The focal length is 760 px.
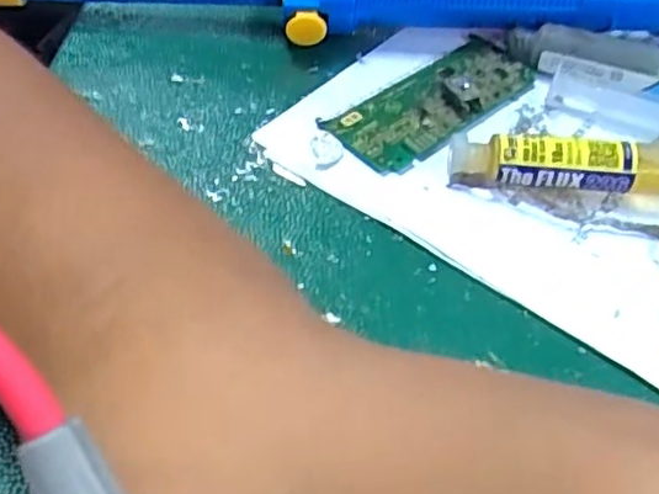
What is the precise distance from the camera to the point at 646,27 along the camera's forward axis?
30.3 centimetres

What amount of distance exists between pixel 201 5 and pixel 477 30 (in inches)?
4.38

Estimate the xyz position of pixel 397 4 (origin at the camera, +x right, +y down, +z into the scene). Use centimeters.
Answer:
(2.6, -9.5, 29.6)

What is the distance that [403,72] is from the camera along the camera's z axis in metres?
0.294

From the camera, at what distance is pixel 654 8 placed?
30.2 centimetres

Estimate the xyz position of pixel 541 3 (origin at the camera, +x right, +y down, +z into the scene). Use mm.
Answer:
(82, -96, 302)

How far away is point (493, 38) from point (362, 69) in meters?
0.059

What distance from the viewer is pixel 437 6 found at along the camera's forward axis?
0.990ft

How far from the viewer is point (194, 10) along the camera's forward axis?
0.297 meters

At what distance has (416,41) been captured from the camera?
30.4cm

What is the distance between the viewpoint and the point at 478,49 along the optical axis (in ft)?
1.004

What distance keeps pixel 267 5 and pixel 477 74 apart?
86mm

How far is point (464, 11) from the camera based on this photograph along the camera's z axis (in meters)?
0.302

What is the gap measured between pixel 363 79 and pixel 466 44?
4.9cm

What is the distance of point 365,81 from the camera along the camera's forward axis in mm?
288

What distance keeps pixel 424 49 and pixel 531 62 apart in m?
0.041

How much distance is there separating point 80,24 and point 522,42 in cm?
17.4

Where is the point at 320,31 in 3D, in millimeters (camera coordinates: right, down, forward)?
(-4, -82, 286)
